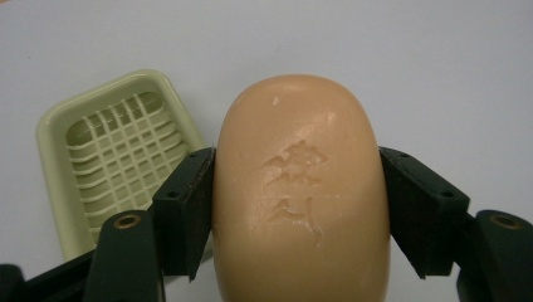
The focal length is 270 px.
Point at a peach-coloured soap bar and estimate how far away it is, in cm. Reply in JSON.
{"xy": [301, 214], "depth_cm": 7.3}
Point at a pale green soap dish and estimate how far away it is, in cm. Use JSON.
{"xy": [117, 134], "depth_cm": 17.8}
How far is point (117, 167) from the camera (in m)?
0.167
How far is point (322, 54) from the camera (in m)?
0.224
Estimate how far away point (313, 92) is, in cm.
8.6
